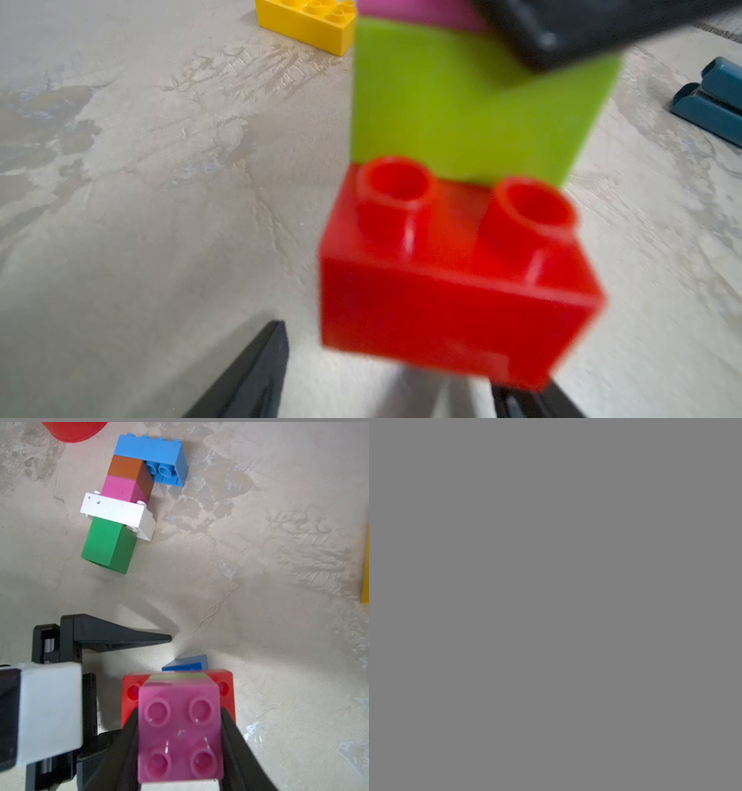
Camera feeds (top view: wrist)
How far apart are the fingertips and the yellow brick near [305, 15] in inches? approx. 7.1 inches
